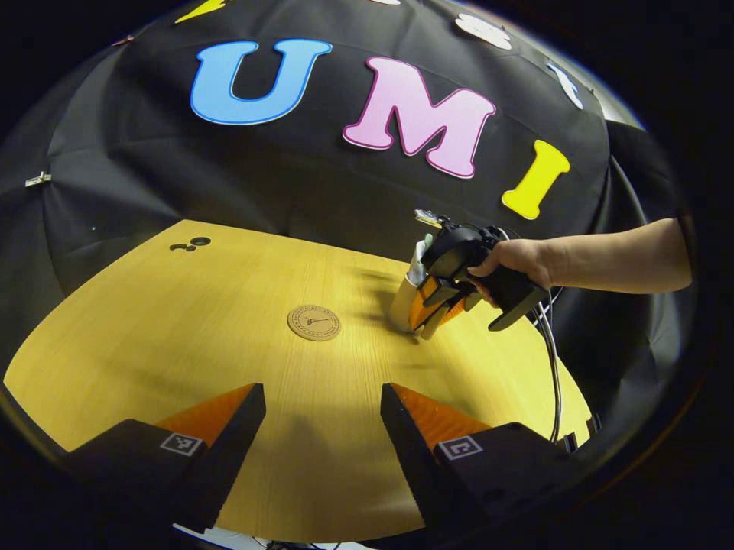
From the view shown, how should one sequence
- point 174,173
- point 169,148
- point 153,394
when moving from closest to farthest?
point 153,394 < point 169,148 < point 174,173

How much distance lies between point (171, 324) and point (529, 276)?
17.86 inches

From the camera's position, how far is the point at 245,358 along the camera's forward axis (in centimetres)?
26.0

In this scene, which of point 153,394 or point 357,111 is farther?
point 357,111

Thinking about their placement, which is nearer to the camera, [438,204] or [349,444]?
[349,444]

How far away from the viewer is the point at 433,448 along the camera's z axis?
7.7 cm

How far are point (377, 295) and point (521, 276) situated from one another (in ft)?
1.066

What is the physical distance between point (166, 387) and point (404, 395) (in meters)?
0.247

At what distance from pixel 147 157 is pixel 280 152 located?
14.60 inches

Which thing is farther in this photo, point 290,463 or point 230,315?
point 230,315

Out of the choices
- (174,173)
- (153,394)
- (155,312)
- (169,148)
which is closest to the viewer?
(153,394)

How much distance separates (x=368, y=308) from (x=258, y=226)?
406 millimetres

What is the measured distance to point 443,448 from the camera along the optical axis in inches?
2.84

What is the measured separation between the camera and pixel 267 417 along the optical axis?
20.0 cm

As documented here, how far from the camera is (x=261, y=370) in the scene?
25.4cm

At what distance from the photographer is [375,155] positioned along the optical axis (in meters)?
0.530

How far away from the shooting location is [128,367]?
0.161 m

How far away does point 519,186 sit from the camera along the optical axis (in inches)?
23.59

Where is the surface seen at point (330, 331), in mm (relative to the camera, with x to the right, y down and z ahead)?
(-55, 100, 367)

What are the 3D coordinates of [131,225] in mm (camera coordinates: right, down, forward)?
(-631, -166, 422)

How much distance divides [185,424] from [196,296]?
0.318 m

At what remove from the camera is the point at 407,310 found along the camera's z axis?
15.83 inches

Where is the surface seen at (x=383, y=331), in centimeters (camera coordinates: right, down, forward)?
(3.0, 10.9, 41.2)
